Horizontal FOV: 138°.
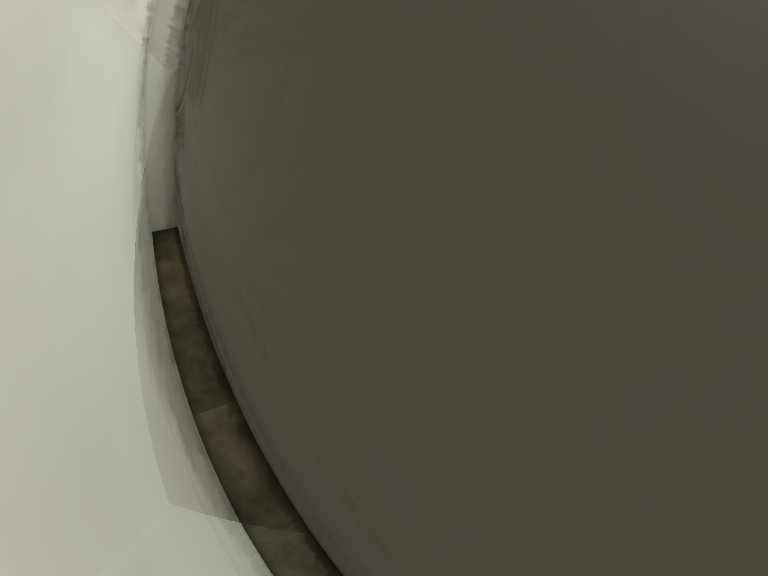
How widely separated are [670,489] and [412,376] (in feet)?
0.485

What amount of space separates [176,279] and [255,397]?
0.955 meters

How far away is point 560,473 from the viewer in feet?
0.366

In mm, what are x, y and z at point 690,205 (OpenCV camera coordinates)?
(89, -24, 60)

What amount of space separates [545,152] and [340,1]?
17.4 centimetres

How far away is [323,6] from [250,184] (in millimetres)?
217

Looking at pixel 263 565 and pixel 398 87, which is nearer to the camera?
pixel 398 87

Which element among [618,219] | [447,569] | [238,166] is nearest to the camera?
[618,219]

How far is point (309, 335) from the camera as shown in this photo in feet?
0.924

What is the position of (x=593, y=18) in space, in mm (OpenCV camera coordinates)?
(69, -89, 61)

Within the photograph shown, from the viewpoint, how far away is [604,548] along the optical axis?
0.300 ft

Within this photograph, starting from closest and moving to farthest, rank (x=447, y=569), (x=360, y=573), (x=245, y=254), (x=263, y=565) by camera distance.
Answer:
1. (x=447, y=569)
2. (x=245, y=254)
3. (x=360, y=573)
4. (x=263, y=565)

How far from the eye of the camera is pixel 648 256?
7.5cm

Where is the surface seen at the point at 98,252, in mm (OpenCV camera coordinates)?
(-196, -24, 155)

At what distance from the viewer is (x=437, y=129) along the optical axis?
0.414ft

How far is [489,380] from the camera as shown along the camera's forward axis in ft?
0.446

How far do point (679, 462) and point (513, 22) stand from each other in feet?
0.576

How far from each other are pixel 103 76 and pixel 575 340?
36.4 cm

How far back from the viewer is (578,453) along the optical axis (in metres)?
0.104

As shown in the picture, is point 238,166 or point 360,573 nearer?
point 238,166

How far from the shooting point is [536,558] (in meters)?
0.126

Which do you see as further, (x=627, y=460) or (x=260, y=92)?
(x=260, y=92)

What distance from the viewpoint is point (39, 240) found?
0.063m
